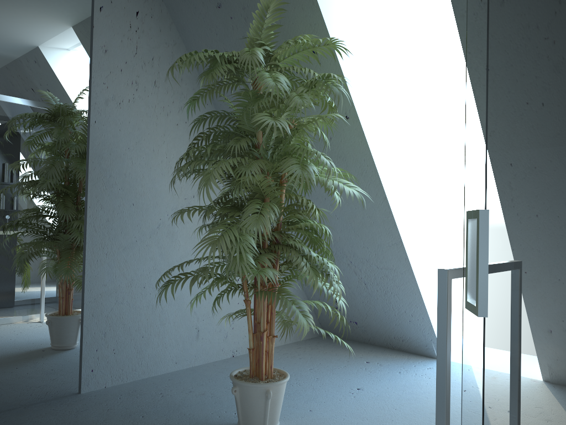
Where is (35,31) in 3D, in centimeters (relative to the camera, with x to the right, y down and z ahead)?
(-131, -96, 259)

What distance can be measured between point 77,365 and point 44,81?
1.57 m

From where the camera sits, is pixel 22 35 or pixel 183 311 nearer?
pixel 22 35

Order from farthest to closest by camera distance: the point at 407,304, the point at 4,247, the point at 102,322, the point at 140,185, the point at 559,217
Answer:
the point at 407,304
the point at 140,185
the point at 102,322
the point at 4,247
the point at 559,217

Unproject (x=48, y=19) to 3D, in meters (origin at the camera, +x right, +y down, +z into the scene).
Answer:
(-1.26, -1.04, 2.64)

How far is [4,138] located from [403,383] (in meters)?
2.67

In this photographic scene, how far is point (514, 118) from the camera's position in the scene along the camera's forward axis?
28.3 inches

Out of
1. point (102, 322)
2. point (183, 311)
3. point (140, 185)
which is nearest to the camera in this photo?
point (102, 322)

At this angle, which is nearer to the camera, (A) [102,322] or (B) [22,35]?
(B) [22,35]

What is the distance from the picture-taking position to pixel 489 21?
0.73 meters

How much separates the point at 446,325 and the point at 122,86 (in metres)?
2.39

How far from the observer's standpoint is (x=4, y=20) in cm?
248

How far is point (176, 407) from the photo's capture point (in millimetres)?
2583

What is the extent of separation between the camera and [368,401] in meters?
2.74

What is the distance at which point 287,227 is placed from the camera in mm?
2294

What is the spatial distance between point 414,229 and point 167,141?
1732mm

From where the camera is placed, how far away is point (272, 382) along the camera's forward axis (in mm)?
2214

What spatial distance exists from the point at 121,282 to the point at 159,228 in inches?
16.3

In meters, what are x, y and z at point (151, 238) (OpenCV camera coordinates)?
(-0.83, 0.17, 3.09)

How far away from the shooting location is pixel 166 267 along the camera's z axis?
125 inches

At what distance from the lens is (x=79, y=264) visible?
2.76 metres

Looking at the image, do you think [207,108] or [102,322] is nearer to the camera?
[102,322]

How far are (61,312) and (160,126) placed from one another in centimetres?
127
